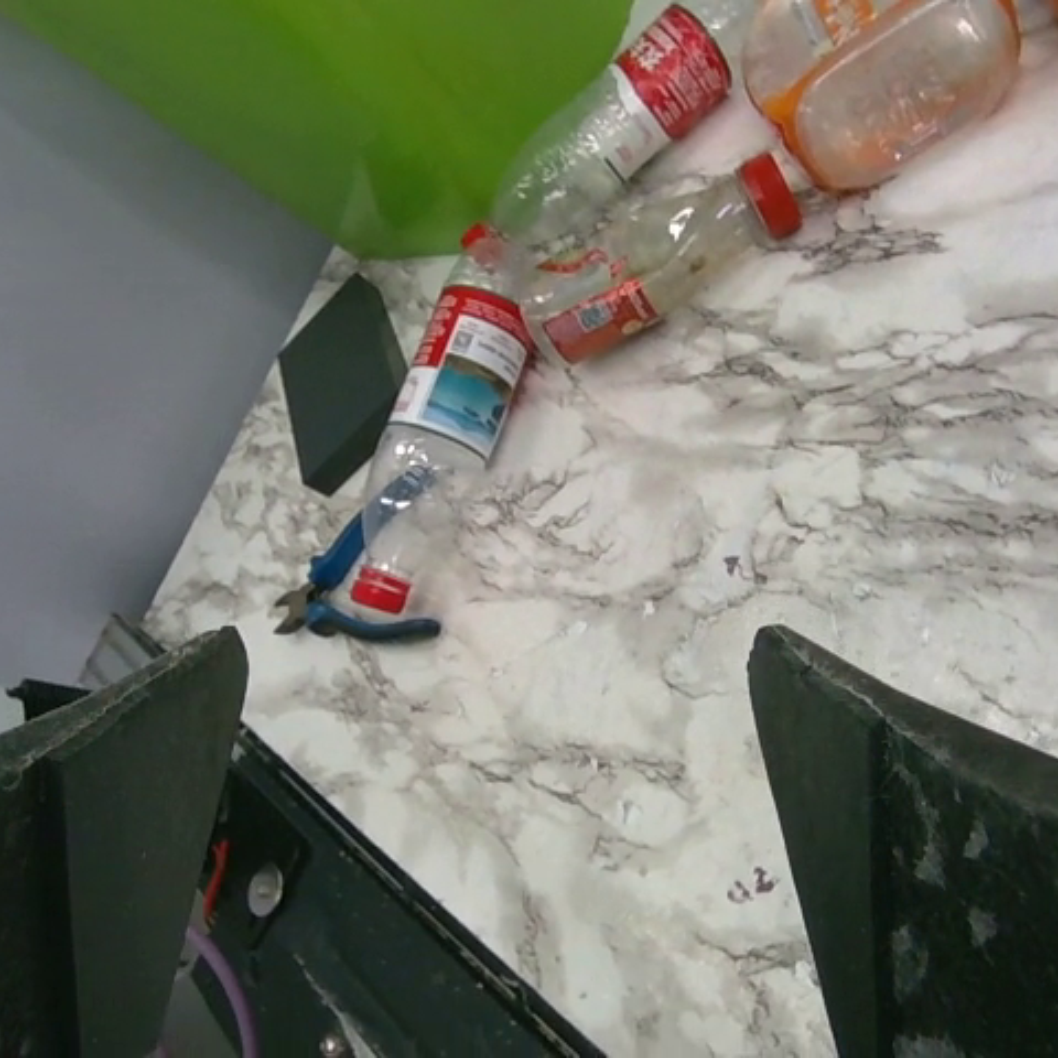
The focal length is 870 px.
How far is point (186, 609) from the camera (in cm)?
70.3
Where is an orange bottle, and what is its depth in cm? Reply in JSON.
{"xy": [865, 82], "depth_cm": 38.1}
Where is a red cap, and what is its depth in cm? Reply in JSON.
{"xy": [763, 177], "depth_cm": 42.0}
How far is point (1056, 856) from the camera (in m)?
0.062
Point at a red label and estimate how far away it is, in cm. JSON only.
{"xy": [675, 67], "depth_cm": 48.5}
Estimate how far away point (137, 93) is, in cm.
56.4
